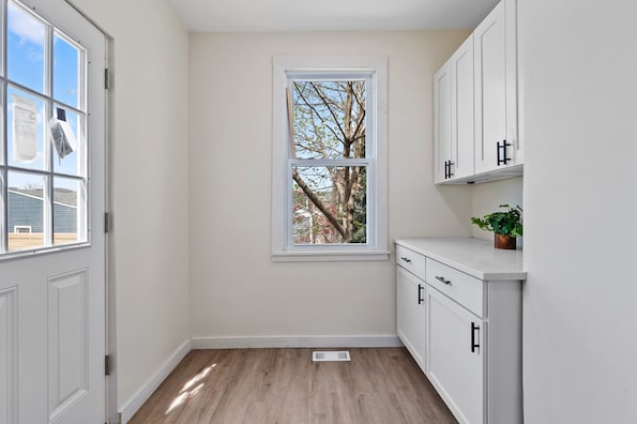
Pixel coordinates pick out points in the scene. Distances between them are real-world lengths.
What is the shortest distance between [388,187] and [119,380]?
2.24m

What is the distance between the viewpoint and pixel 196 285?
2.97 metres

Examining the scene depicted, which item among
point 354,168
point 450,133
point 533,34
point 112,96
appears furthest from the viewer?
point 354,168

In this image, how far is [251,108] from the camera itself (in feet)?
9.69

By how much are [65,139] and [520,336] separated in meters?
2.11

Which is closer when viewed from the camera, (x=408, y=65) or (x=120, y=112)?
(x=120, y=112)

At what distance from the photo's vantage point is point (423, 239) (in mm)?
2918

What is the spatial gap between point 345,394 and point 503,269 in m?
1.26

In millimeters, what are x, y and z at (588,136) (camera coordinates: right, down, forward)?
(844, -237, 1133)

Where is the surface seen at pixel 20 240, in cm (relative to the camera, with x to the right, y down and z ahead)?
(-110, 10, 131)

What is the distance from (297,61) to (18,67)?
2029 mm

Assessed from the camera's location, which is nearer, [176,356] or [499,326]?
[499,326]

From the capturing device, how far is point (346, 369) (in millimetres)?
2561

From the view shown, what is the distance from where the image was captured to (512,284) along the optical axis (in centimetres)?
153

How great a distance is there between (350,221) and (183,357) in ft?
5.63

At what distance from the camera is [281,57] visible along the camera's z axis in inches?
116

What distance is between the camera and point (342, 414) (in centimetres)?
202

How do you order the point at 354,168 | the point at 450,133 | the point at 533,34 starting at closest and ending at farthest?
the point at 533,34, the point at 450,133, the point at 354,168

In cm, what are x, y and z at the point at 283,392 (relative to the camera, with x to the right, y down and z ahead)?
(-22, 112, 225)

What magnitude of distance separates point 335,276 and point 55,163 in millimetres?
2094

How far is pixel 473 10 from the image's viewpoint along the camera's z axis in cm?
267

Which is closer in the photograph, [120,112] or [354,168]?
[120,112]

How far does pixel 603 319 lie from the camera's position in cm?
109
